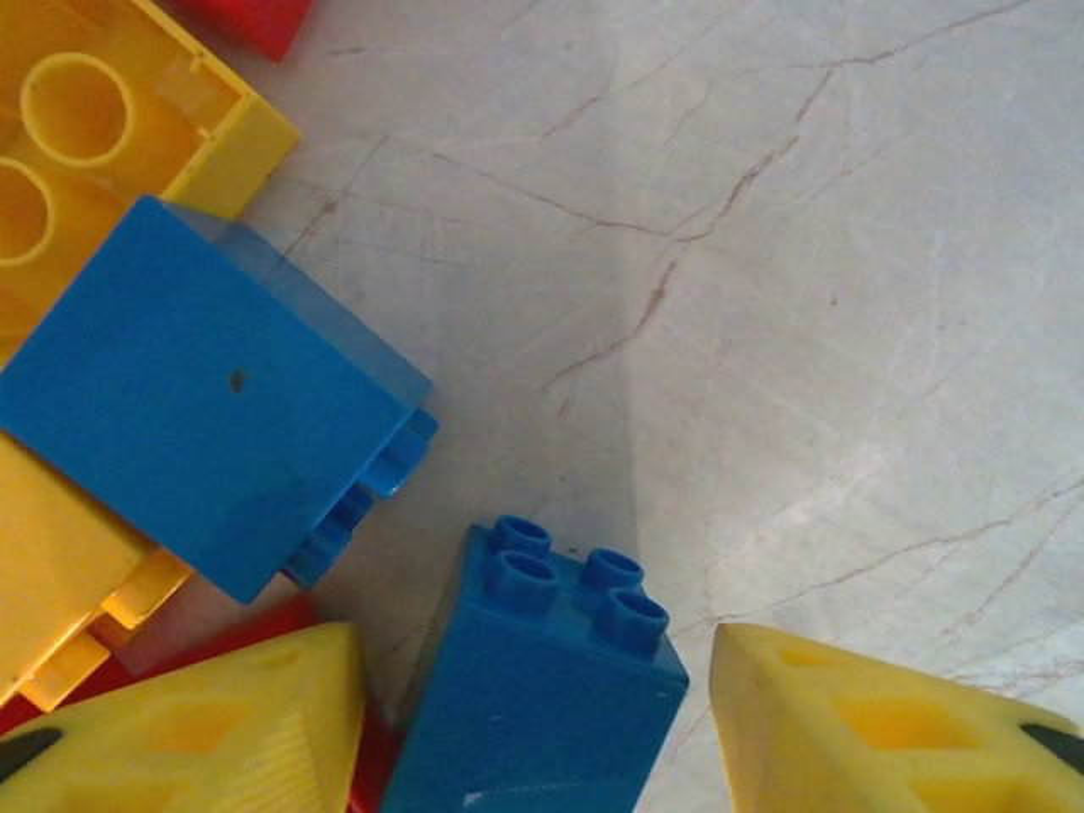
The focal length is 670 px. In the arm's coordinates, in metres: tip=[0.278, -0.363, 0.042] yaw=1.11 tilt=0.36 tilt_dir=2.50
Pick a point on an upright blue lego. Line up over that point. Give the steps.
Upright blue lego: at (542, 712)
Where the gripper would land: (537, 660)
Error right in the picture ≈ -0.001 m
Error up in the picture ≈ 0.000 m
Picture right, in the arm's axes = (cos(yaw), sin(yaw)) = (cos(1.11), sin(1.11)) = (0.445, 0.896)
Picture up, in the arm's axes = (-sin(yaw), cos(yaw)) = (-0.896, 0.445)
Move = error right × picture right + error up × picture up = -0.001 × (0.445, 0.896) + 0.000 × (-0.896, 0.445) = (0.000, -0.001) m
Goal = tip + move = (0.278, -0.363) + (0.000, -0.001) = (0.278, -0.364) m
Length of the move = √(0.000² + (-0.001)²) = 0.001 m
Lined up before the move (within 0.02 m)? 0.001 < 0.02, so yes
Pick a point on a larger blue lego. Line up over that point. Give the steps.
Larger blue lego: at (204, 407)
Where the gripper would land: (537, 660)
Error right in the picture ≈ -0.039 m
Error up in the picture ≈ 0.038 m
Picture right, in the arm's axes = (cos(yaw), sin(yaw)) = (cos(1.11), sin(1.11)) = (0.445, 0.896)
Picture up, in the arm's axes = (-sin(yaw), cos(yaw)) = (-0.896, 0.445)
Move = error right × picture right + error up × picture up = -0.039 × (0.445, 0.896) + 0.038 × (-0.896, 0.445) = (-0.051, -0.018) m
Goal = tip + move = (0.278, -0.363) + (-0.051, -0.018) = (0.227, -0.381) m
Length of the move = √((-0.051)² + (-0.018)²) = 0.054 m
Lined up before the move (within 0.02 m)? 0.054 ≥ 0.02, so no
